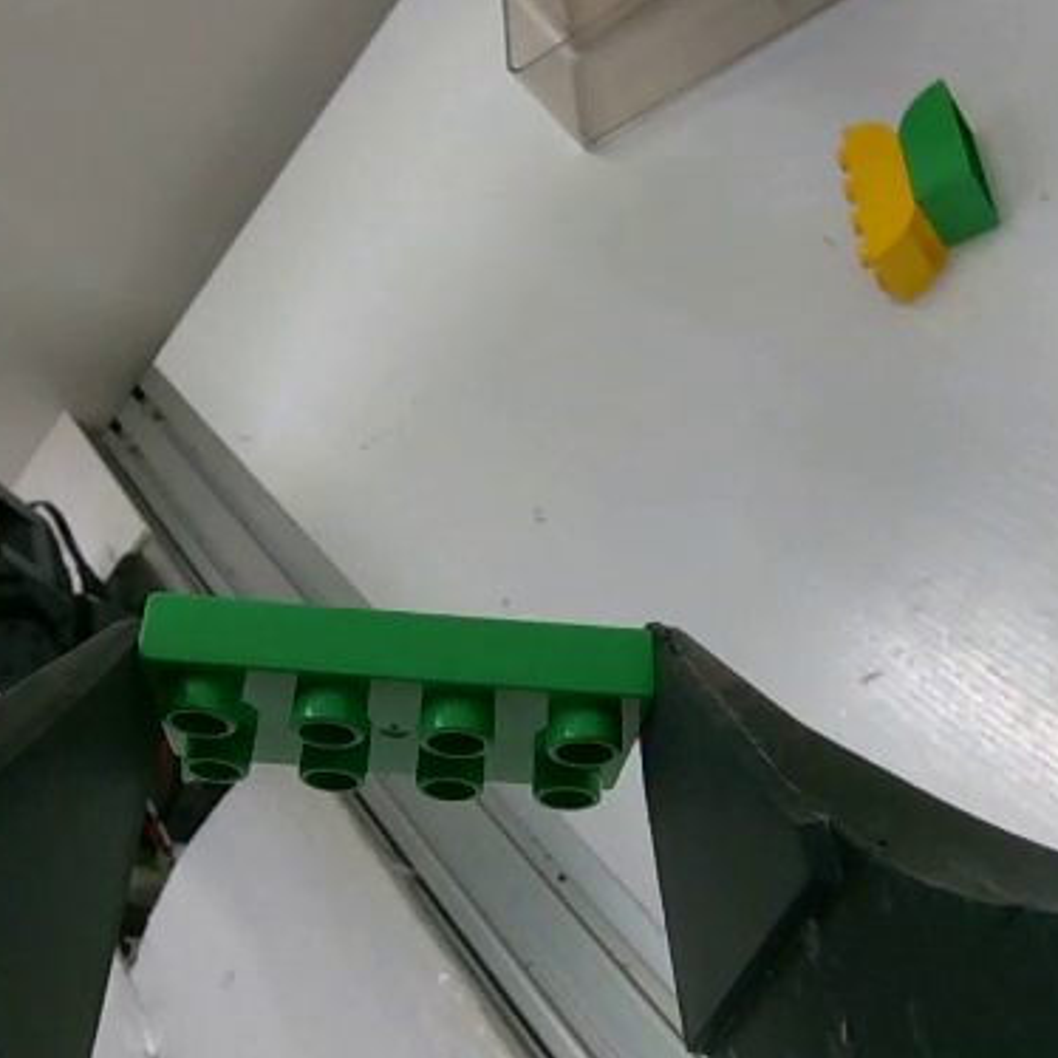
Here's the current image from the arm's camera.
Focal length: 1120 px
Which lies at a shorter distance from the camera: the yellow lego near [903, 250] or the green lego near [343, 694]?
The green lego
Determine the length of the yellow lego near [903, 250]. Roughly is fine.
7 cm
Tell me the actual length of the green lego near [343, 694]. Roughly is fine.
6 cm
